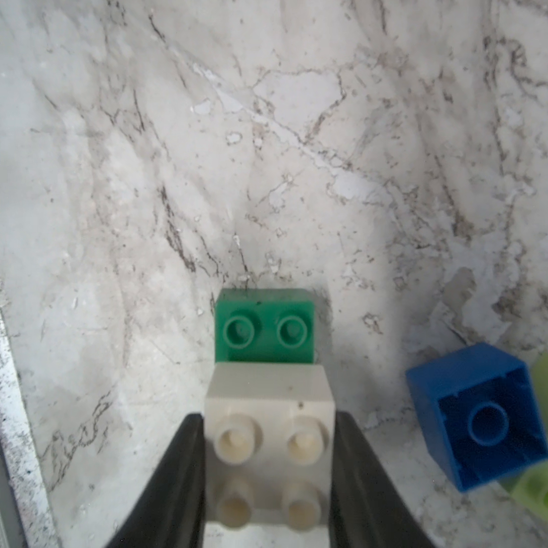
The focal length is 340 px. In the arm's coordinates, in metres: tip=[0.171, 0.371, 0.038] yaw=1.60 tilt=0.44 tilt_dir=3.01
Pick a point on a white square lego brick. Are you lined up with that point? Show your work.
White square lego brick: pixel (268, 410)
Spot straight below the gripper: (261, 436)
Gap right in the picture: about 0.000 m
Gap up in the picture: about 0.015 m
Picture right, in the arm's axes = (cos(yaw), sin(yaw)) = (cos(1.60), sin(1.60)) = (-0.029, 1.000)
Picture up, in the arm's axes = (-sin(yaw), cos(yaw)) = (-1.000, -0.029)
Move = gap right * picture right + gap up * picture up = 0.000 * (-0.029, 1.000) + 0.015 * (-1.000, -0.029) = (-0.015, 0.000) m
Target = tip + move = (0.171, 0.371) + (-0.015, 0.000) = (0.156, 0.371) m
Distance to move = sqrt((-0.015)^2 + 0.000^2) = 0.015 m
Lined up (within 0.02 m)? 0.015 < 0.02, so yes
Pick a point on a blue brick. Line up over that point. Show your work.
Blue brick: pixel (474, 397)
Spot straight below the gripper: (261, 436)
Gap right in the picture: about 0.071 m
Gap up in the picture: about 0.004 m
Picture right, in the arm's axes = (cos(yaw), sin(yaw)) = (cos(1.60), sin(1.60)) = (-0.029, 1.000)
Picture up, in the arm's axes = (-sin(yaw), cos(yaw)) = (-1.000, -0.029)
Move = gap right * picture right + gap up * picture up = 0.071 * (-0.029, 1.000) + 0.004 * (-1.000, -0.029) = (-0.006, 0.071) m
Target = tip + move = (0.171, 0.371) + (-0.006, 0.071) = (0.165, 0.442) m
Distance to move = sqrt((-0.006)^2 + 0.071^2) = 0.071 m
Lined up already (within 0.02 m)? 0.071 >= 0.02, so no
